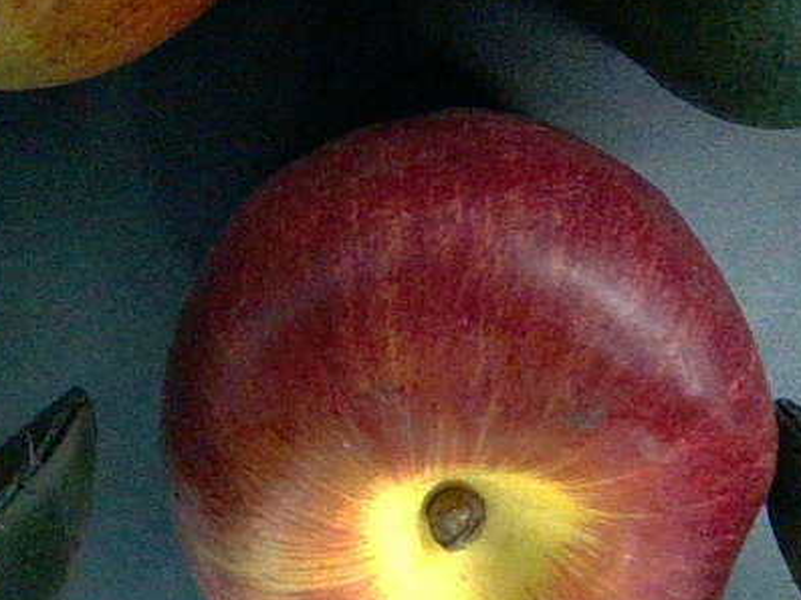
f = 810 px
The apple at (471,405) lies roughly 0.02m from the fingertips.
